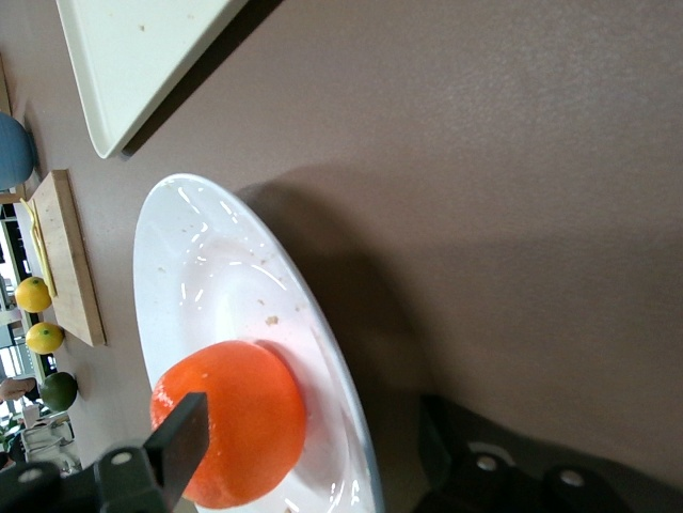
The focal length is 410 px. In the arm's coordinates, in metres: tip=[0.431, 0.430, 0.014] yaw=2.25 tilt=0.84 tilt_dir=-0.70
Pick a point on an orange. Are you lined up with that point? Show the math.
Orange: at (245, 422)
Going straight down, the gripper lands at: (354, 388)
Error right in the image ~ -0.023 m
Error up in the image ~ -0.010 m
Image right, in the arm's axes = (cos(yaw), sin(yaw)) = (cos(2.25), sin(2.25)) = (-0.628, 0.778)
Image up, in the arm's axes = (-sin(yaw), cos(yaw)) = (-0.778, -0.628)
Move = error right * image right + error up * image up = -0.023 * (-0.628, 0.778) + (-0.010) * (-0.778, -0.628) = (0.022, -0.012) m
Goal = tip + move = (0.431, 0.430) + (0.022, -0.012) = (0.453, 0.418) m
Distance to move = sqrt(0.022**2 + (-0.012)**2) = 0.025 m
Lined up (within 0.02 m)? 0.025 >= 0.02, so no
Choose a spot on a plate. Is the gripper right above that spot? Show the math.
Plate: at (213, 278)
Going straight down, the gripper lands at: (354, 388)
Error right in the image ~ -0.103 m
Error up in the image ~ 0.029 m
Image right, in the arm's axes = (cos(yaw), sin(yaw)) = (cos(2.25), sin(2.25)) = (-0.628, 0.778)
Image up, in the arm's axes = (-sin(yaw), cos(yaw)) = (-0.778, -0.628)
Move = error right * image right + error up * image up = -0.103 * (-0.628, 0.778) + 0.029 * (-0.778, -0.628) = (0.042, -0.098) m
Goal = tip + move = (0.431, 0.430) + (0.042, -0.098) = (0.473, 0.332) m
Distance to move = sqrt(0.042**2 + (-0.098)**2) = 0.107 m
Lined up (within 0.02 m)? 0.107 >= 0.02, so no
